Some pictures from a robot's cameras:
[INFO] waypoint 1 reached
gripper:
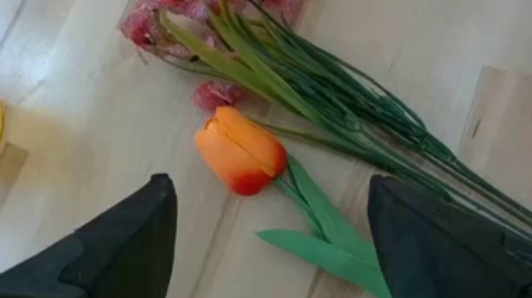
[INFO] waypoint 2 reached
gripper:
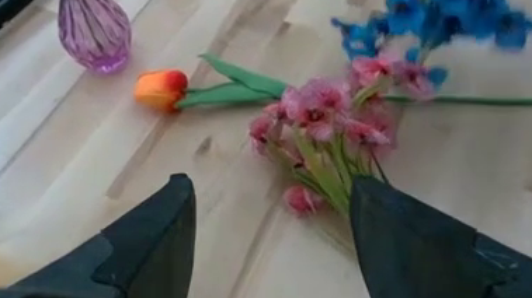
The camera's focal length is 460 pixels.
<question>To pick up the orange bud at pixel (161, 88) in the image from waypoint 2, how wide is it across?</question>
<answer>~42 mm</answer>
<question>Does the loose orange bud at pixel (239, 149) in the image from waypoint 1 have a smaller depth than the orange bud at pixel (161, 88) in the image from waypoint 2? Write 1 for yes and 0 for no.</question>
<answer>1</answer>
